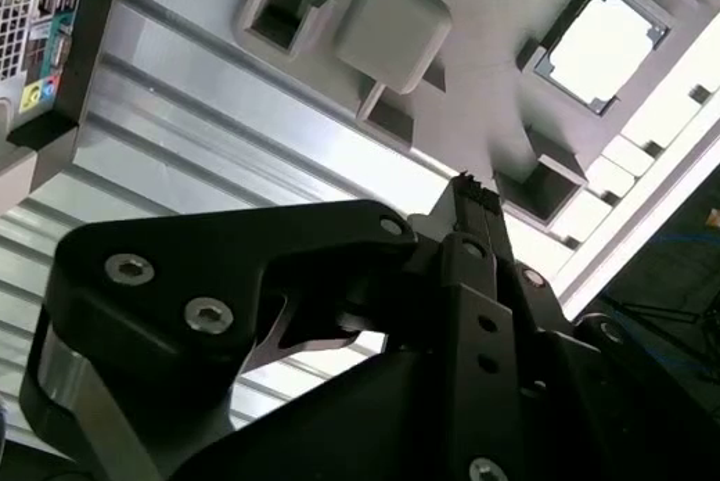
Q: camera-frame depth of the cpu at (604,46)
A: That's 28.4 cm.
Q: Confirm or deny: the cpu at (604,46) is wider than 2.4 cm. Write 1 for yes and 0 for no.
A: 1
